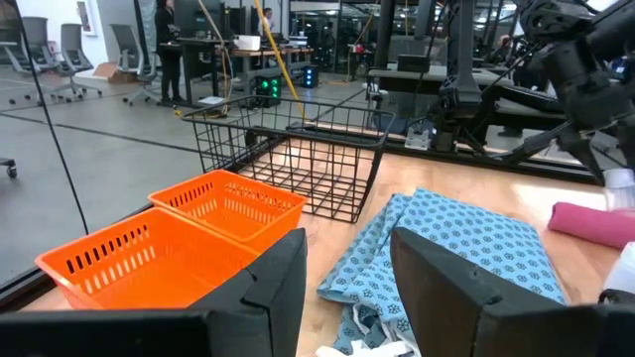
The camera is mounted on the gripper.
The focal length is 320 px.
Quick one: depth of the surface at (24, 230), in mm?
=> ~1804 mm.
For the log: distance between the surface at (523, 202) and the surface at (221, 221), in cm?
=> ~50.8 cm.
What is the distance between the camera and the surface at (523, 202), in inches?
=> ~22.1 in.
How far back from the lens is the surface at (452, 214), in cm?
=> ~41.6 cm.
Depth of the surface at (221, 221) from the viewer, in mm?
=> ~447 mm.
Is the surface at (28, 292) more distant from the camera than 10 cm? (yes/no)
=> Yes.
